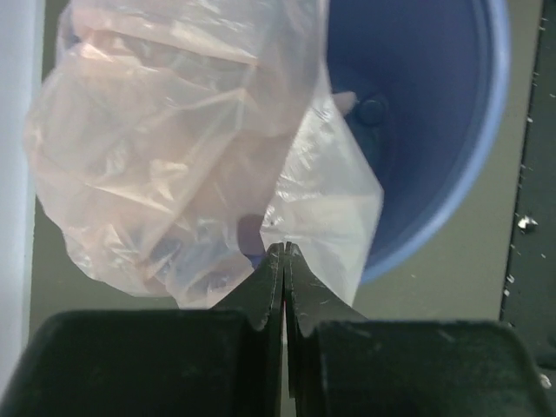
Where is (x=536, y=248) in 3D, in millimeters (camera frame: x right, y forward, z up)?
(294, 388, -45)

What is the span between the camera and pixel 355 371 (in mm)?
31

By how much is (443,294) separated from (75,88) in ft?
1.40

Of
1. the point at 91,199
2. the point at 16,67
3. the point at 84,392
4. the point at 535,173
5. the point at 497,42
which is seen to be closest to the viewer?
the point at 84,392

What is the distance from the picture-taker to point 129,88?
0.603 feet

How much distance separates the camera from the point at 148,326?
0.111 feet

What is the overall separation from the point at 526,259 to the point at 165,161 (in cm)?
41.3

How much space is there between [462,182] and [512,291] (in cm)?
32.3

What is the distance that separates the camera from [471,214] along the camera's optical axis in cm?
40.6

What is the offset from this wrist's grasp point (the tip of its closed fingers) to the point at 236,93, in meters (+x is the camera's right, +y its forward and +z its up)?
(-0.026, 0.033, 0.081)

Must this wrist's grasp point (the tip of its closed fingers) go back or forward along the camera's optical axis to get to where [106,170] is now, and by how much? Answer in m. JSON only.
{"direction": "forward", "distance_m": 0.039}

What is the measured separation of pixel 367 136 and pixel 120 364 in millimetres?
424

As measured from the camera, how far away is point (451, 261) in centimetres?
41.3

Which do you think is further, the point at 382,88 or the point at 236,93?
the point at 382,88

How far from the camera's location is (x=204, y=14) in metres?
0.18

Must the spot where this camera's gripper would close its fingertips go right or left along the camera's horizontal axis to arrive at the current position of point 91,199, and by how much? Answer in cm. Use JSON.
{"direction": "left", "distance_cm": 10.9}

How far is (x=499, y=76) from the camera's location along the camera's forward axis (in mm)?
152

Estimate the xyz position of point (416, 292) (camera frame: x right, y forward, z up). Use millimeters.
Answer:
(168, 424, -104)

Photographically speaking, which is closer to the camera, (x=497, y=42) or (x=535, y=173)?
(x=497, y=42)

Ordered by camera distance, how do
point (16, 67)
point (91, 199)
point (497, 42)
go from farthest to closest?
1. point (16, 67)
2. point (91, 199)
3. point (497, 42)

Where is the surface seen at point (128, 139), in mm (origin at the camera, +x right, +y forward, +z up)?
(-86, 187, 39)

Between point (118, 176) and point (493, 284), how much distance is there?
41.9 cm

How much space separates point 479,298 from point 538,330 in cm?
7.0

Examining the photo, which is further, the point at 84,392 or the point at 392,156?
the point at 392,156

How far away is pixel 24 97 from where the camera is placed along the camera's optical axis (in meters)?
0.55

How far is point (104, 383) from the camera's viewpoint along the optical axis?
0.03m

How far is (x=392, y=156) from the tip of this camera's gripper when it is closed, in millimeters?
301
